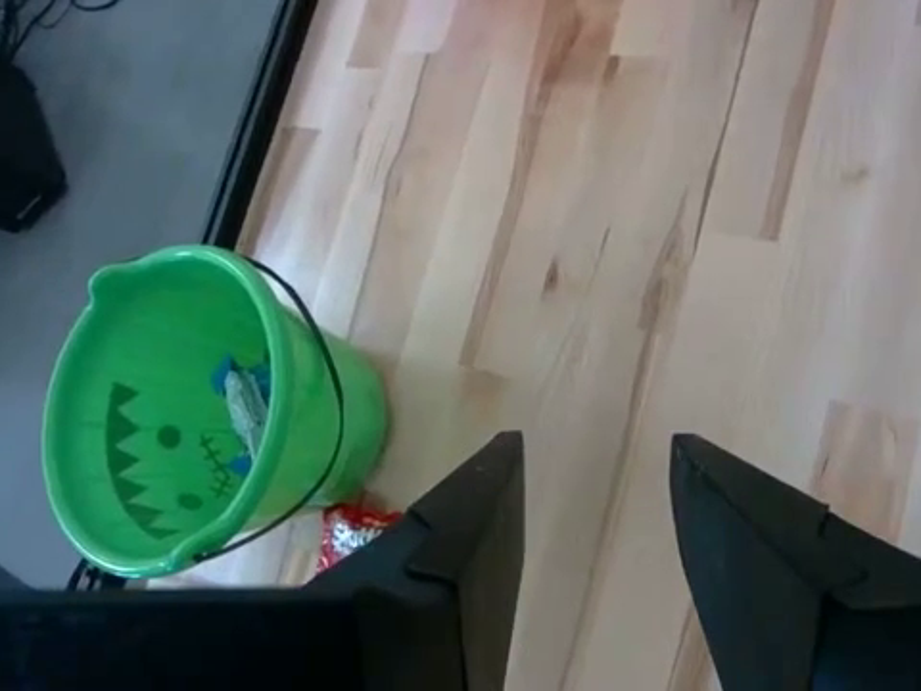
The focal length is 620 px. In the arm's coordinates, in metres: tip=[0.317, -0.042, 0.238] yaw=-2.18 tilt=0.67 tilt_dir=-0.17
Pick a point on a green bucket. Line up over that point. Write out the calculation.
Green bucket: pixel (183, 413)
Spot straight below the gripper: (711, 493)
Error right in the picture ≈ -0.320 m
Error up in the picture ≈ 0.051 m
Picture right, in the arm's axes = (cos(yaw), sin(yaw)) = (cos(-2.18), sin(-2.18)) = (-0.572, -0.820)
Picture up, in the arm's axes = (-sin(yaw), cos(yaw)) = (0.820, -0.572)
Move = error right * picture right + error up * picture up = -0.320 * (-0.572, -0.820) + 0.051 * (0.820, -0.572) = (0.225, 0.233) m
Goal = tip + move = (0.317, -0.042) + (0.225, 0.233) = (0.542, 0.191) m
Distance to move = sqrt(0.225^2 + 0.233^2) = 0.324 m
Already lined up (within 0.02 m)? 0.324 >= 0.02, so no
